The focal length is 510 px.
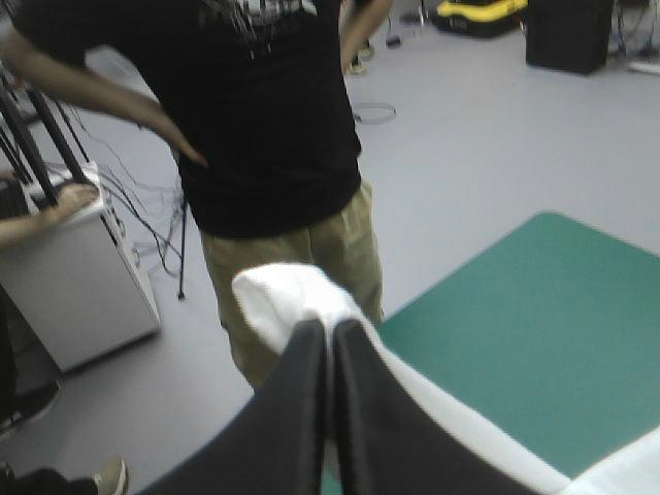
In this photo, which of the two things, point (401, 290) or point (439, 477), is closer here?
point (439, 477)

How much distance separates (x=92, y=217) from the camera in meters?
1.604

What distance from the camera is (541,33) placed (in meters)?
3.155

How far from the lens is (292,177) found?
837 mm

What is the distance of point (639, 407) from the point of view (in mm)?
662

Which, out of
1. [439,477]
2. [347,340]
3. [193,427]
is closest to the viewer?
[439,477]

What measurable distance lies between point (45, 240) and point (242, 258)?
3.238 ft

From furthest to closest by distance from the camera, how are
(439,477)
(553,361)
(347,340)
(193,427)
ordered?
1. (193,427)
2. (553,361)
3. (347,340)
4. (439,477)

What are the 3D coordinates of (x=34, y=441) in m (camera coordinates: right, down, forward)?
(-0.980, 0.741, 1.734)

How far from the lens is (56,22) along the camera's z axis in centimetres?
67.4

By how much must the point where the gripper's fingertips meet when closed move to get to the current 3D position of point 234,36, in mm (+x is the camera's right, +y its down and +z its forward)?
(-124, -282, 570)

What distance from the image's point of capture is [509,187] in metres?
2.301

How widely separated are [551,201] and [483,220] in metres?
0.297

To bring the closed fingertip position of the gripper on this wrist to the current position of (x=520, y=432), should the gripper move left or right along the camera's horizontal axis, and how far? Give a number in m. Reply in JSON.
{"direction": "right", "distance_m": 0.252}

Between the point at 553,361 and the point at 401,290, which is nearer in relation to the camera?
the point at 553,361

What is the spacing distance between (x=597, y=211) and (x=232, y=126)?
1770 mm

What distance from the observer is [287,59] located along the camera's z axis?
0.741m

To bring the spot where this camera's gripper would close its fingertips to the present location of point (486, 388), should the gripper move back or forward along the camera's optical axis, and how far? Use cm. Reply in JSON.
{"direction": "forward", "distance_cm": 61.6}

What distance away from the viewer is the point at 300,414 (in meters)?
0.078

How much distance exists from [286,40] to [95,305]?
4.539ft

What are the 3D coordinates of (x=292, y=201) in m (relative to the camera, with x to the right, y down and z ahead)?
(-0.057, -0.035, 0.861)

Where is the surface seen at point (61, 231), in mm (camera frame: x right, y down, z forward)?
(-815, 29, 1586)

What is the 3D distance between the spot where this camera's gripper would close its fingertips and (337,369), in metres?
0.023

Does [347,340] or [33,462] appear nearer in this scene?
[347,340]

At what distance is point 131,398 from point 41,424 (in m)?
0.319

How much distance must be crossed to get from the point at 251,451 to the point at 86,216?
169.3cm

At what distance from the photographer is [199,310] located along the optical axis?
2.086 m
